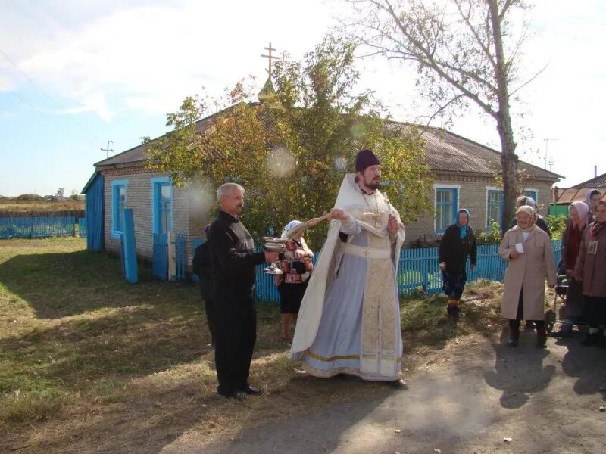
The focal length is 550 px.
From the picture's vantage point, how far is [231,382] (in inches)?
189

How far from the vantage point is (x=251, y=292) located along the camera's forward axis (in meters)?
4.84

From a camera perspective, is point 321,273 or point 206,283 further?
point 206,283

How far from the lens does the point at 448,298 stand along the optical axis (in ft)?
27.7

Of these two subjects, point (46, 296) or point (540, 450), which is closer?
point (540, 450)

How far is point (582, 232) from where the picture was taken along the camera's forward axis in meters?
6.97

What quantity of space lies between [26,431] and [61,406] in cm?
46

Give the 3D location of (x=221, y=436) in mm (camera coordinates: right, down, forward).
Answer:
(-600, 1549, 4059)

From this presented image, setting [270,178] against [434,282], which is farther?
[434,282]

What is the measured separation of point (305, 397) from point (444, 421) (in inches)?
48.2

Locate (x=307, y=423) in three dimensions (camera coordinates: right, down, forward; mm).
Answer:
(39, 1539, 4312)

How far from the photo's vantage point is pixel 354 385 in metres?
5.15

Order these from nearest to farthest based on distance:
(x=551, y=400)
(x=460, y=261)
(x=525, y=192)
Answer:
1. (x=551, y=400)
2. (x=460, y=261)
3. (x=525, y=192)

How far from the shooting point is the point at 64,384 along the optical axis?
5.75 m

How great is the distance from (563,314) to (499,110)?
401 centimetres

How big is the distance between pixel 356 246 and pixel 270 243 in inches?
41.6

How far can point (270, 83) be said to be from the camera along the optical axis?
364 inches

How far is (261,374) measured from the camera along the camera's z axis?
18.2 feet

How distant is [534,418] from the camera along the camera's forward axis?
441cm

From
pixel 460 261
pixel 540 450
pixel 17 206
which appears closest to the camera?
pixel 540 450

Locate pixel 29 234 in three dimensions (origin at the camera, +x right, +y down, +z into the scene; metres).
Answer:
(-14.21, 0.41, 28.66)

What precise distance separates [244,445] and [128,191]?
47.5 feet

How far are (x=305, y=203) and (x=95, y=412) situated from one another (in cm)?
530
